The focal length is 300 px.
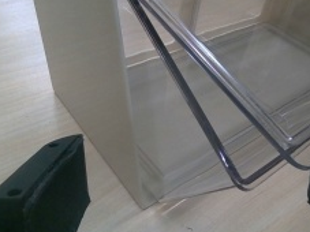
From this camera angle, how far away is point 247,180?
0.097 m

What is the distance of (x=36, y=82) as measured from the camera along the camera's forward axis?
24.6 cm

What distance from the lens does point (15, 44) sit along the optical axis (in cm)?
28.2

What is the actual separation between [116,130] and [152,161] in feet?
0.082

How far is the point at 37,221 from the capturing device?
0.068 metres

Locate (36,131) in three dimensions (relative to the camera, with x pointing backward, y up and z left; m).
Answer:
(-0.208, -0.011, 0.082)

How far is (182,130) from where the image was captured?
21.9 centimetres

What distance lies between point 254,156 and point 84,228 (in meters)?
0.123

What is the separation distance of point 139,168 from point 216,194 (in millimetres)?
59

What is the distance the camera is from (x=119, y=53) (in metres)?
0.122

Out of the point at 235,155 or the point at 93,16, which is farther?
the point at 235,155

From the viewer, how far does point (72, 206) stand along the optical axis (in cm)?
8.8

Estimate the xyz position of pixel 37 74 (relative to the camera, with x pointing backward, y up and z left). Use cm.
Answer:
(-25.3, 3.4, 9.7)

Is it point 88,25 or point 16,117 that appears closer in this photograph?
point 88,25

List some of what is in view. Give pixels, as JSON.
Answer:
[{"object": "clear bin", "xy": [261, 71]}]

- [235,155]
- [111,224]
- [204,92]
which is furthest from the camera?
[204,92]

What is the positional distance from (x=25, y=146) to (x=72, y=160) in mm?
127

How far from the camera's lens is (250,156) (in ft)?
0.672
